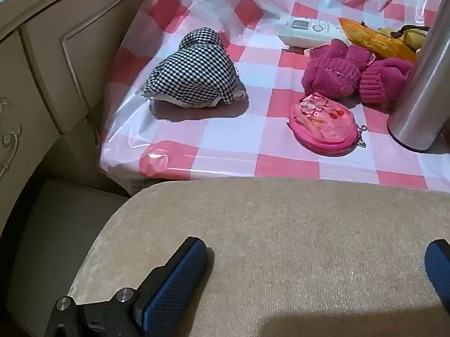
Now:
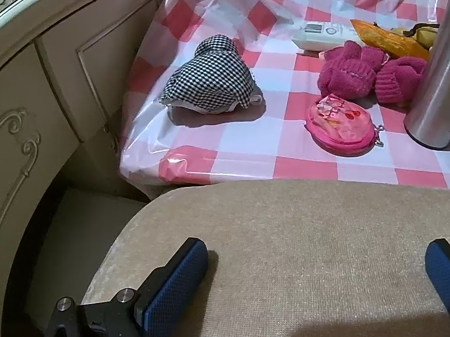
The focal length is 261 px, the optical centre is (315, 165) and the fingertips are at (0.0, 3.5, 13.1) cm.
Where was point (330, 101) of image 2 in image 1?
[314, 100]
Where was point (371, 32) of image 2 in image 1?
[358, 31]
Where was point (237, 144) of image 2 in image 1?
[218, 141]
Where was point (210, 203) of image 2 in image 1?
[199, 202]
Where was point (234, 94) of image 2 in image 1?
[218, 89]
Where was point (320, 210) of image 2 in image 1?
[314, 211]
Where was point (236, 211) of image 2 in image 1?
[227, 211]
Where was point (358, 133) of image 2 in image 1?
[341, 133]
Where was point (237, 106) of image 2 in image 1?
[219, 101]
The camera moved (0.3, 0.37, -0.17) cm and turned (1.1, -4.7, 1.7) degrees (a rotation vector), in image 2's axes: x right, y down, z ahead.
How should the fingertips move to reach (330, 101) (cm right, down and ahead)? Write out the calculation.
In image 1: (314, 100)
Lens distortion: small
With the camera's turn undone = (314, 100) rotated by (-1.1, 4.7, -1.7) degrees = (334, 105)
Parallax in x = 334 - 330 = 4 px, too small to triangulate
Depth by eye: about 26.7 cm
Right of the camera: about 1.6 cm
Down from the camera: about -6.7 cm
From the fingertips = (right, down, depth) - fingertips = (1.6, -6.7, 26.7) - (0.0, 3.5, 13.1) = (1.6, -10.2, 13.6) cm
Between the fingers? no
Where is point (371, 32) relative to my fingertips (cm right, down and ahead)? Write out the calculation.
In image 1: (358, 31)
Lens distortion: too large to triangulate
Depth by eye: about 29.0 cm
Right of the camera: about 6.9 cm
Down from the camera: about -16.6 cm
From the fingertips = (right, down, depth) - fingertips = (6.9, -16.6, 29.0) - (0.0, 3.5, 13.1) = (6.9, -20.1, 15.9) cm
Between the fingers? no
